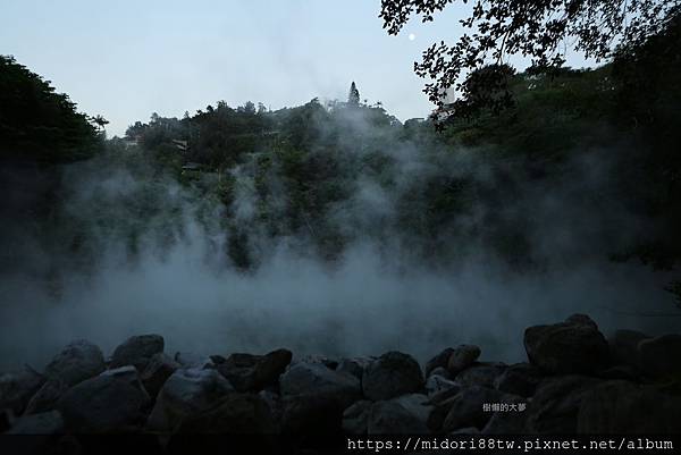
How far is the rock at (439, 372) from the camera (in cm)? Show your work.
Edges: (428, 374), (450, 375)
Real span ≈ 32.3 cm
Span in the image = sqrt((450 - 428)^2 + (375 - 374)^2) = 22 px
Focal length ≈ 430 px
Depth = focal length * real span / span in the image = 430 * 32.3 / 22 = 631.3 cm
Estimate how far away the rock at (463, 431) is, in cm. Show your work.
Edges: (450, 432), (480, 432)
Real span ≈ 26.6 cm
Span in the image = 480 - 450 = 30 px
Depth = focal length * real span / span in the image = 430 * 26.6 / 30 = 381.3 cm
